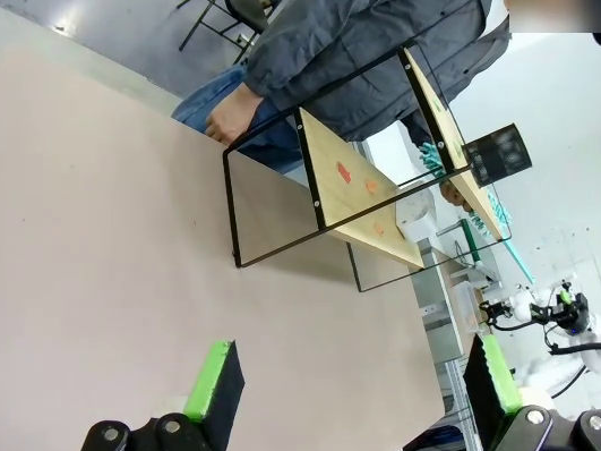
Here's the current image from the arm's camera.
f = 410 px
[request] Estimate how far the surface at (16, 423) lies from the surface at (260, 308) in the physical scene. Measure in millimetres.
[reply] 397
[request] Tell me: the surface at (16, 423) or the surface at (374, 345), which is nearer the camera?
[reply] surface at (16, 423)
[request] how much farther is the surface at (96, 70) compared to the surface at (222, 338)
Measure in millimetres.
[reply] 1274
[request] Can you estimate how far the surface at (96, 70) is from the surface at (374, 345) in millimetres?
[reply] 1834
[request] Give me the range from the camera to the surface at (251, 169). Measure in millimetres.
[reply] 743
